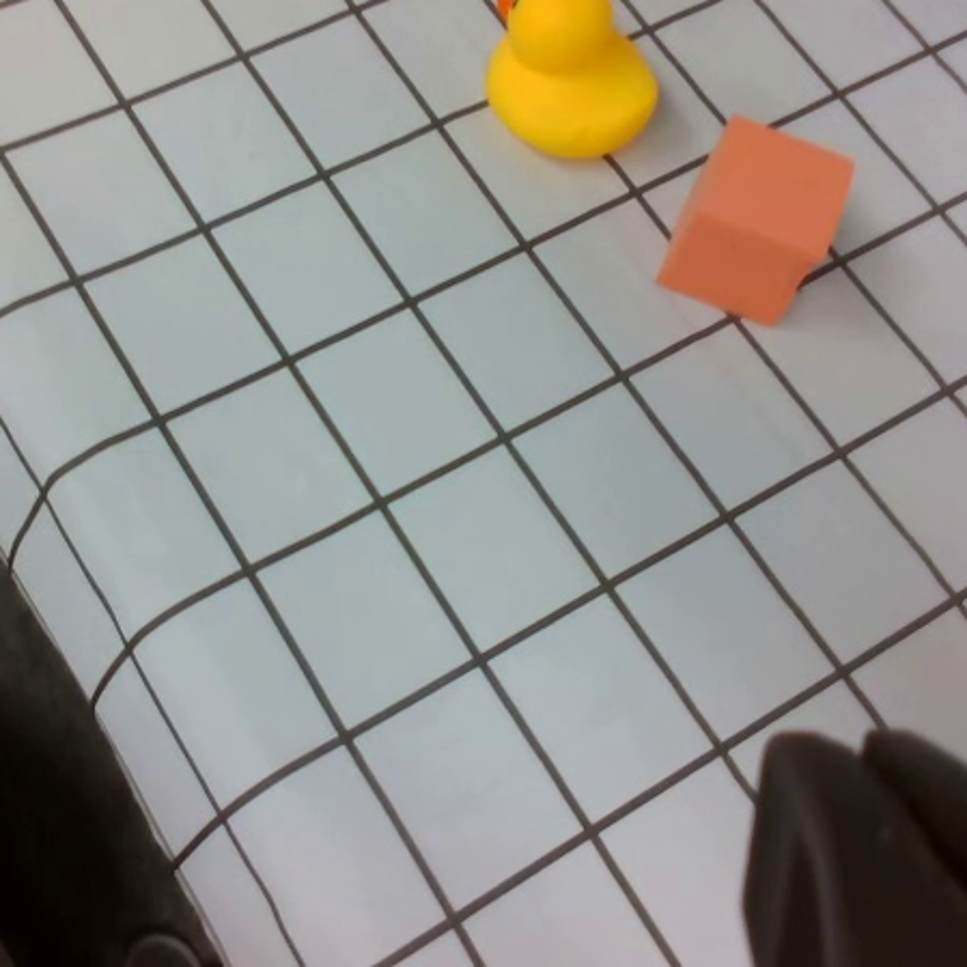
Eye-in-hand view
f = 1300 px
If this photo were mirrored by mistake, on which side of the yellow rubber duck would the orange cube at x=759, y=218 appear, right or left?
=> left
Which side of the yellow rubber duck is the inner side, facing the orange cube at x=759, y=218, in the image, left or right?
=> right
